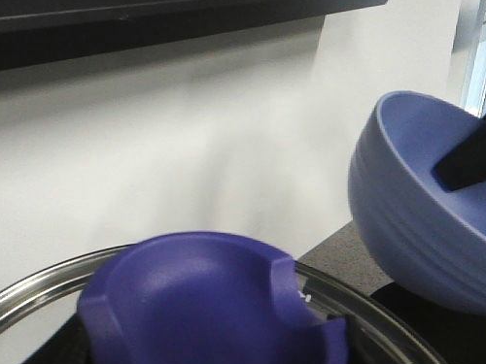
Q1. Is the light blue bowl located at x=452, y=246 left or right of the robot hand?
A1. Looks like right.

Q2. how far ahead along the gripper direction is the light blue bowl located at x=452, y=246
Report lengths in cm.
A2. Estimated 10.3 centimetres.

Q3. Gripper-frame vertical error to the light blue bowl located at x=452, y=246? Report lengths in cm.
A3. It's 2.2 centimetres down.

